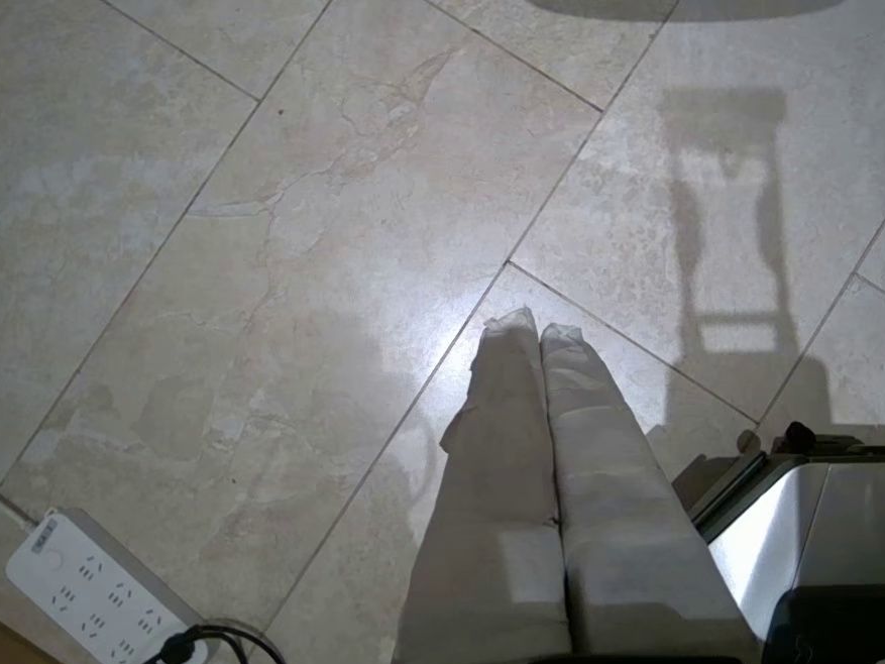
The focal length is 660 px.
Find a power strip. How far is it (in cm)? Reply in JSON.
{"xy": [76, 571], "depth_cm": 68.5}
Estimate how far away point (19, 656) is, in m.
0.699
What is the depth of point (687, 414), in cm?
72.0
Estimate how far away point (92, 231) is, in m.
0.730
